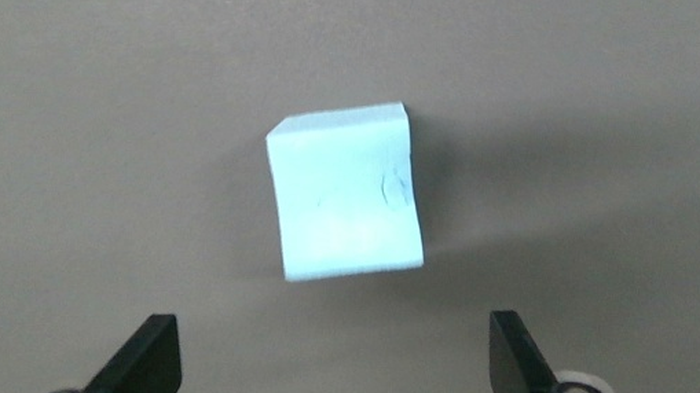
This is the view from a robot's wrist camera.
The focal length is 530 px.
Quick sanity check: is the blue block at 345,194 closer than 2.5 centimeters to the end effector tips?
Nope.

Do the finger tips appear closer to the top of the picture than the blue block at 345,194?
Nope.

